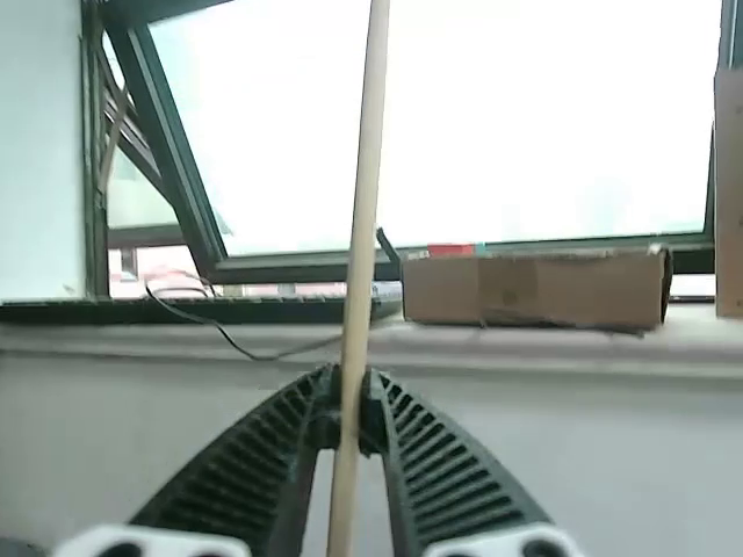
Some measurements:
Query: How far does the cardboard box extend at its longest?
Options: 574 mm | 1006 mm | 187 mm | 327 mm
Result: 187 mm
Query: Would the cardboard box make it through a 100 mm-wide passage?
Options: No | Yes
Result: Yes
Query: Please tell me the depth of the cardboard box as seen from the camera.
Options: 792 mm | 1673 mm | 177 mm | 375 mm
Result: 375 mm
